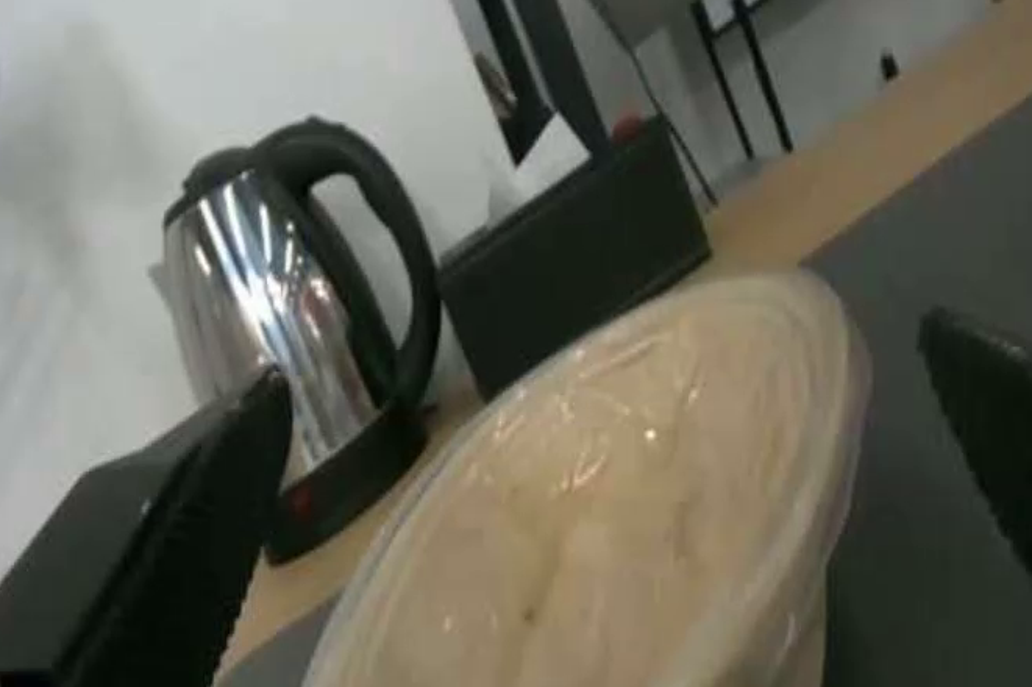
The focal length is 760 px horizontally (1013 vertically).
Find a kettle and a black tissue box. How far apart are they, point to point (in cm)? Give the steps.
Kettle: at (266, 281), depth: about 59.0 cm
Black tissue box: at (587, 250), depth: about 62.3 cm
Gap across the image: about 25.3 cm
Depth gap = 62.3 - 59.0 = 3.3 cm
Distance = sqrt(gap across the image^2 + depth gap^2) = sqrt(25.3^2 + 3.3^2) = 25.5 cm
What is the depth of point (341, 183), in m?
0.686
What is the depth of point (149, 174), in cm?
69.0
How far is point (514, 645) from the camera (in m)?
0.245
